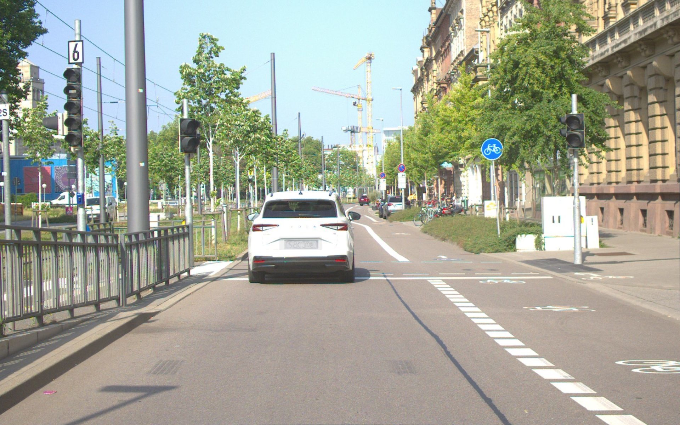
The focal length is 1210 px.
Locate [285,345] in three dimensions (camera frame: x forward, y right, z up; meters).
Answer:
(11.89, -0.51, -1.34)

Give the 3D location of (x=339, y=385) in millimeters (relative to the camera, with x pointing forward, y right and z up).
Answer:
(9528, 14, -1384)

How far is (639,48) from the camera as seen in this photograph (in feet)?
137

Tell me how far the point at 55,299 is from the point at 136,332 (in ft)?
3.56

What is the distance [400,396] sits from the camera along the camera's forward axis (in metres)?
9.05

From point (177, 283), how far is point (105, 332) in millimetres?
7909

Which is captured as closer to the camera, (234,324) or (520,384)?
(520,384)

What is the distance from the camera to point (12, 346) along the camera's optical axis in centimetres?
1005

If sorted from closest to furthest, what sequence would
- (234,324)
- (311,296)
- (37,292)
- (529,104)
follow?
(37,292), (234,324), (311,296), (529,104)

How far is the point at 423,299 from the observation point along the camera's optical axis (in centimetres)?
1714

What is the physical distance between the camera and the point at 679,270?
22.3 m

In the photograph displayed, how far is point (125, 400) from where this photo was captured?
8767 millimetres

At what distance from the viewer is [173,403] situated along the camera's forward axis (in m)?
8.65

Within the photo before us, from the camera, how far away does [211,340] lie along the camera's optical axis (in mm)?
12394

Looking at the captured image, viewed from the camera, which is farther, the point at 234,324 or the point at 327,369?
the point at 234,324

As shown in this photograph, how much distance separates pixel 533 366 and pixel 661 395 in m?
1.49

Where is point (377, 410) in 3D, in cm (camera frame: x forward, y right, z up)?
(836, 27, -138)

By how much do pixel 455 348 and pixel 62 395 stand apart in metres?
4.36

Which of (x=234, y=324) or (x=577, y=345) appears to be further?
(x=234, y=324)

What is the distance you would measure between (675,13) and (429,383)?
28198 millimetres

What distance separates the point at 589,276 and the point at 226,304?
780 centimetres

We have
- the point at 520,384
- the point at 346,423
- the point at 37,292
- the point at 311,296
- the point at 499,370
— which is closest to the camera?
the point at 346,423

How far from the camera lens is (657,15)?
3772 cm
